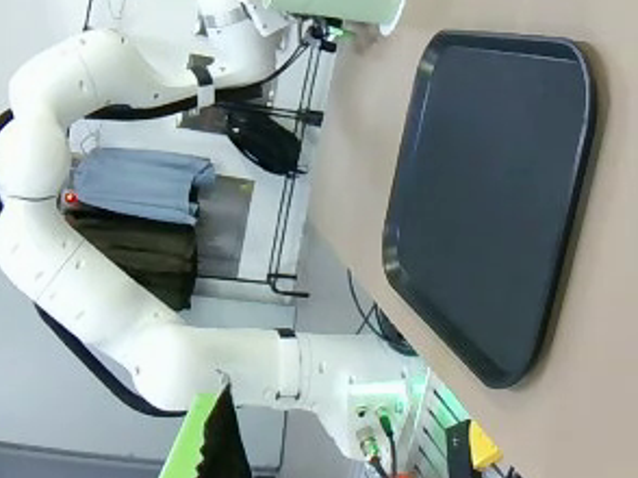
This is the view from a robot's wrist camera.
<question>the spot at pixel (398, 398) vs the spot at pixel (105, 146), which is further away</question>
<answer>the spot at pixel (105, 146)</answer>
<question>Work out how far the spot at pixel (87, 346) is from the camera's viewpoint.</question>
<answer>about 1.126 meters</answer>
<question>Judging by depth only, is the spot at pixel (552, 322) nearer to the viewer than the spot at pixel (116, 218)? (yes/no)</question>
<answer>yes</answer>
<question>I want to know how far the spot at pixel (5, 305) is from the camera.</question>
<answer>about 4.402 meters</answer>
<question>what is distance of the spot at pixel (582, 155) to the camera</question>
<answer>about 0.493 meters</answer>
